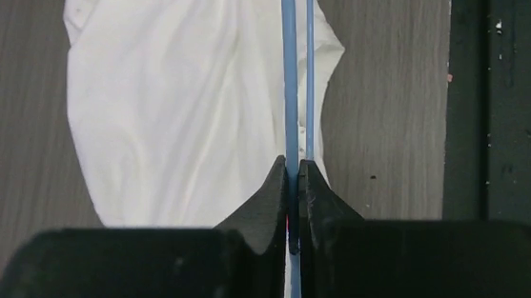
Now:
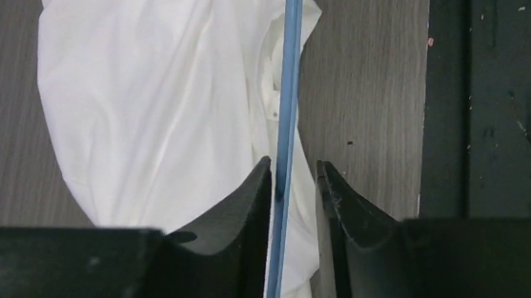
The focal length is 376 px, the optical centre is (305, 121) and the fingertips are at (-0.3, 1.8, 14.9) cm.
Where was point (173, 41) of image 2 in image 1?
[200, 76]
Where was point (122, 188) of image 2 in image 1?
[154, 220]
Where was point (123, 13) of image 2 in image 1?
[150, 48]
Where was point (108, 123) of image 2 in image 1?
[137, 155]
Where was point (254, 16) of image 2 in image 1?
[279, 53]
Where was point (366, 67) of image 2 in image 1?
[388, 103]
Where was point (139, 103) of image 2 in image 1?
[168, 136]
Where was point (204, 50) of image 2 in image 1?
[231, 85]
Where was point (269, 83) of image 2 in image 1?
[295, 120]
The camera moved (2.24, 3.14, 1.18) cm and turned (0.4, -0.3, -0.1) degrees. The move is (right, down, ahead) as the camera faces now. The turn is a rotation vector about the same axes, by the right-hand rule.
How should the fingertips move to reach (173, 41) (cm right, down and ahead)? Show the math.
Match in image 1: (200, 76)
Lens distortion: small
With the camera's turn undone = (200, 76) rotated by (-0.4, 0.3, 0.1) degrees = (202, 79)
Parallax in y = 79 - 41 = 38 px
Pixels from centre = 79 - 121 = -42 px
Depth = (focal length × move down - pixels from centre × move ahead) / parallax = (376 × 3.14 - (-42) × 1.18) / 38 = (1180.64 - (-49.56)) / 38 = 1230.2 / 38 = 32.4 cm
Right of the camera = (x - centre x) × depth / focal length = (173 - 305) × 32.4 / 376 = -11.4 cm
Down from the camera = (y - centre y) × depth / focal length = (41 - 121) × 32.4 / 376 = -6.9 cm
Offset = (right, down, depth) - fingertips = (-11.4, -6.9, 32.4) - (-0.3, 1.8, 14.9) = (-11.1, -8.7, 17.5) cm
Between the fingers? no
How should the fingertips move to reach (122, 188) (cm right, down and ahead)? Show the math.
Match in image 1: (154, 220)
Lens distortion: small
With the camera's turn undone = (154, 220) rotated by (-0.4, 0.3, 0.1) degrees = (156, 222)
Parallax in x = 156 - 122 = 34 px
Pixels from centre = 156 - 305 = -149 px
Depth = (focal length × move right - pixels from centre × move ahead) / parallax = (376 × 2.24 - (-149) × 1.18) / 34 = (842.24 - (-175.82)) / 34 = 1018.06 / 34 = 29.9 cm
Right of the camera ≈ -14.7 cm
Down from the camera ≈ 5.5 cm
Offset = (right, down, depth) - fingertips = (-14.7, 5.5, 29.9) - (-0.3, 1.8, 14.9) = (-14.4, 3.7, 15.0) cm
Between the fingers? no
